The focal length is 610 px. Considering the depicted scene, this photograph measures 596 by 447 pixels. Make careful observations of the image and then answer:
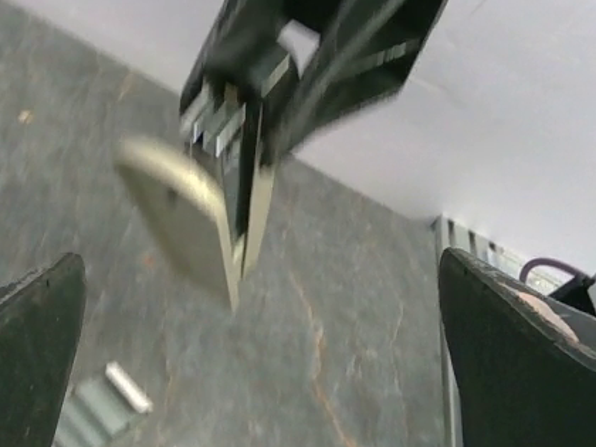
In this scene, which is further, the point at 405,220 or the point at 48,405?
the point at 405,220

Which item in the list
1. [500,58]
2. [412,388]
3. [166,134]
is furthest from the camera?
[500,58]

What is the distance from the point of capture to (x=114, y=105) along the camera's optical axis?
1.944 ft

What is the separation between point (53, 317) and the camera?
12.4 cm

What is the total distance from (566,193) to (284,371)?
17.10 inches

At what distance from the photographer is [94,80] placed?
0.609m

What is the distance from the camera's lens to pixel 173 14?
0.662 meters

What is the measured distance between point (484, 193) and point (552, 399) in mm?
665

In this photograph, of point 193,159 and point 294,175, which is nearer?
point 193,159

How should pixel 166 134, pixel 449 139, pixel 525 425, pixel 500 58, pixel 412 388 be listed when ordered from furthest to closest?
pixel 449 139 > pixel 500 58 > pixel 166 134 > pixel 412 388 > pixel 525 425

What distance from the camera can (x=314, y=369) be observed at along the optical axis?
18.52 inches

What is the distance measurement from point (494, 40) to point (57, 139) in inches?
17.34

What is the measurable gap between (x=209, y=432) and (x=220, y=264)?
0.693 feet

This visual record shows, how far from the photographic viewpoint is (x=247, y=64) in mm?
192

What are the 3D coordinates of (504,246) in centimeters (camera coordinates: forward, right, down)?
(76.6, 25.2, 2.7)

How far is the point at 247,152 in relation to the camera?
202mm

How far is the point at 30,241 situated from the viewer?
1.387 ft

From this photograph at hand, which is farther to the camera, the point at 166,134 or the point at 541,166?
the point at 541,166

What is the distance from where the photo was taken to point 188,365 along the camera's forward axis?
41.6cm

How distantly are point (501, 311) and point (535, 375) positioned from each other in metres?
0.015

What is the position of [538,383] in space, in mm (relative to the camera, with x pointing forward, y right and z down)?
(99, 37, 25)

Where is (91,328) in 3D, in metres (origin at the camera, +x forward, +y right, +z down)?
(0.399, -0.135, 0.068)
